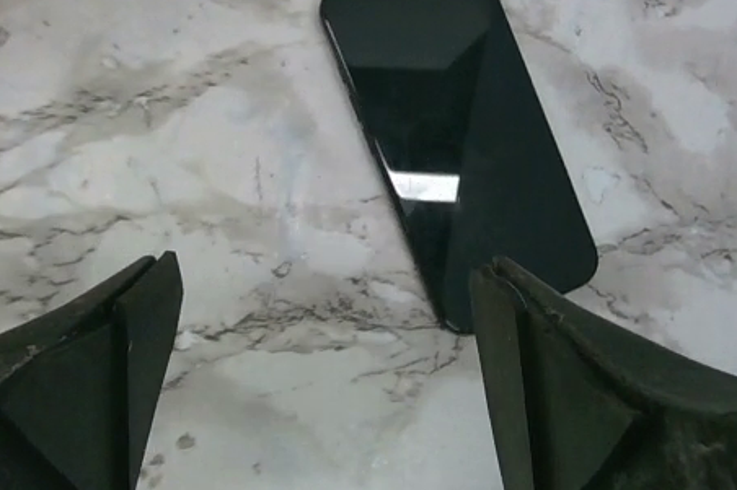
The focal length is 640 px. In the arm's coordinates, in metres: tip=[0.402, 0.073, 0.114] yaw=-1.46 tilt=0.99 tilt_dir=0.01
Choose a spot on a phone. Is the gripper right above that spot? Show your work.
Phone: pixel (431, 61)
Spot straight below the gripper: (303, 269)
Error right in the image ≈ 0.050 m
Error up in the image ≈ 0.080 m
Image right, in the arm's axes = (cos(yaw), sin(yaw)) = (cos(-1.46), sin(-1.46)) = (0.111, -0.994)
Image up, in the arm's axes = (-sin(yaw), cos(yaw)) = (0.994, 0.111)
Move = error right × image right + error up × image up = 0.050 × (0.111, -0.994) + 0.080 × (0.994, 0.111) = (0.085, -0.041) m
Target = tip + move = (0.402, 0.073) + (0.085, -0.041) = (0.487, 0.032) m
Length of the move = √(0.085² + (-0.041)²) = 0.094 m
Lined up (within 0.02 m)? 0.094 ≥ 0.02, so no
